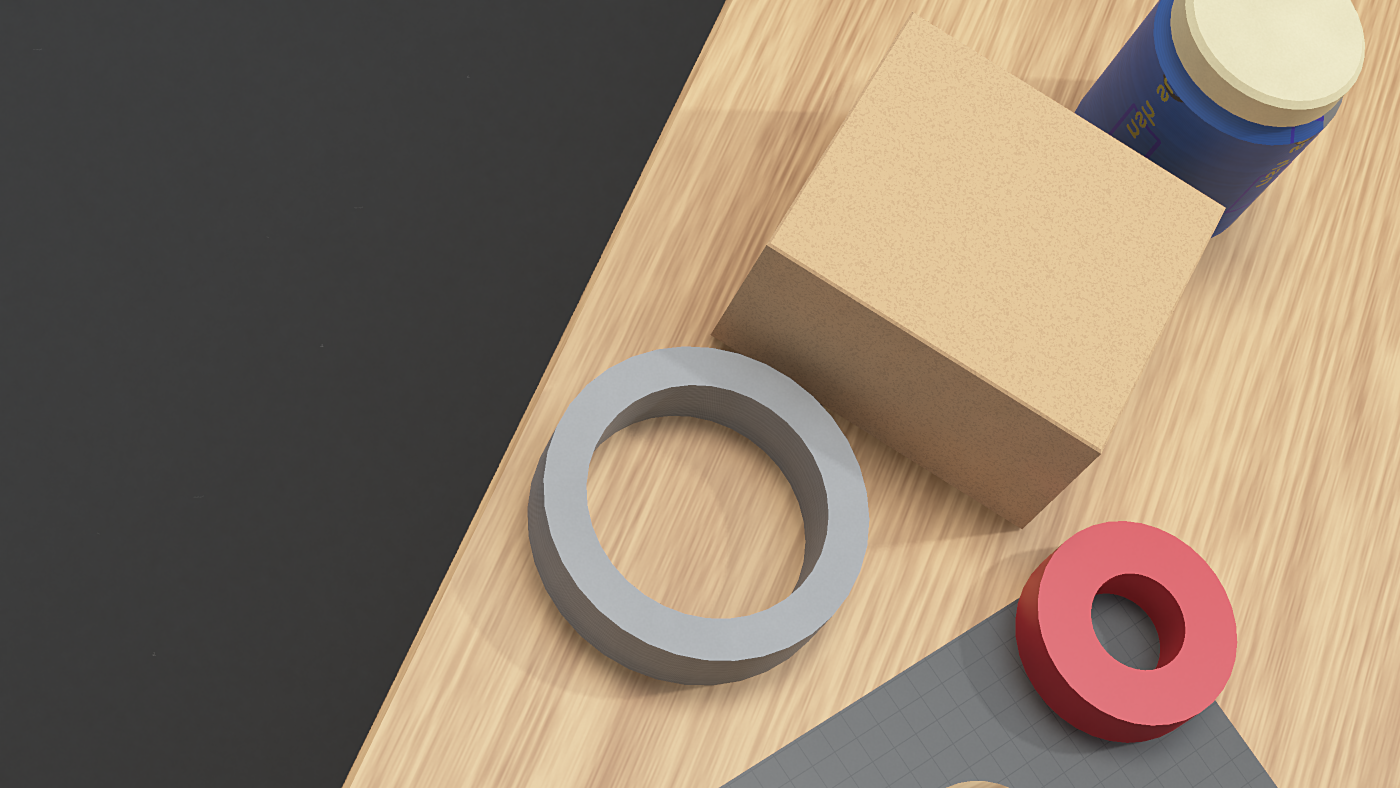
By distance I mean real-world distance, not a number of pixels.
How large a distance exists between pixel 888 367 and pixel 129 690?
2.582 ft

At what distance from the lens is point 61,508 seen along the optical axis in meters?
1.474

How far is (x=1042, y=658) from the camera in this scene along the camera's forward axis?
782 millimetres

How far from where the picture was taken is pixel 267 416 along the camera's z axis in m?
1.532

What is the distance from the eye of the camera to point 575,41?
1701mm

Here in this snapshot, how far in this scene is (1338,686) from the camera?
823 mm

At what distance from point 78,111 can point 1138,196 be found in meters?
0.951

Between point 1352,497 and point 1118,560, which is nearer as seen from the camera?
point 1118,560

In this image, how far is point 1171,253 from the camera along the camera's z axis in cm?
79.4

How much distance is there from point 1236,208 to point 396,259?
0.834 metres

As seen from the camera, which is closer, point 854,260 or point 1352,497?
point 854,260

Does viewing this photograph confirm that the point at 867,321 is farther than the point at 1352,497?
No

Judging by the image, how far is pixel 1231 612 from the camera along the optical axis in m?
0.801

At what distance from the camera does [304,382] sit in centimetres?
154.7

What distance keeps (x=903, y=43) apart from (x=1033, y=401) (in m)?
0.126

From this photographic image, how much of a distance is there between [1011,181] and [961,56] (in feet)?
0.151

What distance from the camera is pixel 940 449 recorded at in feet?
2.626

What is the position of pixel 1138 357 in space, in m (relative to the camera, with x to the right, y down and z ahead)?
(0.135, -0.011, 0.775)

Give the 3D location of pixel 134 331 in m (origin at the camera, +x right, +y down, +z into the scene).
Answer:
(-0.343, -0.038, 1.532)

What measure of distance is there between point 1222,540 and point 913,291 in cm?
15.1

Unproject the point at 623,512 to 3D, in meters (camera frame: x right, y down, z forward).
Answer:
(-0.024, 0.037, 0.781)
